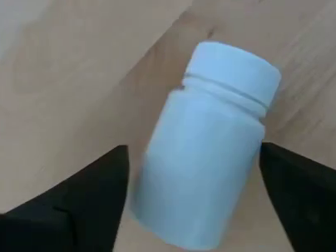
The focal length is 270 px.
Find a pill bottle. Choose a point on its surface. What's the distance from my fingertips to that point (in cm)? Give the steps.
Where the fingertips would meet: pixel (192, 152), depth ≈ 11.0 cm
Pill bottle: pixel (209, 148), depth ≈ 9.1 cm
Forward = object depth - fingertip depth = 9.1 - 11.0 = -1.9 cm
Right of the fingertips ≈ 0.4 cm
Down from the fingertips ≈ -0.4 cm
Straight-line distance = √(forward² + right² + down²) = √((-1.9)² + 0.4² + (-0.4)²) = 2.0 cm
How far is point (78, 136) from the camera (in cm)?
12.5
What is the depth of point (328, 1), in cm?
13.1
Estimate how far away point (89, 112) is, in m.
0.125
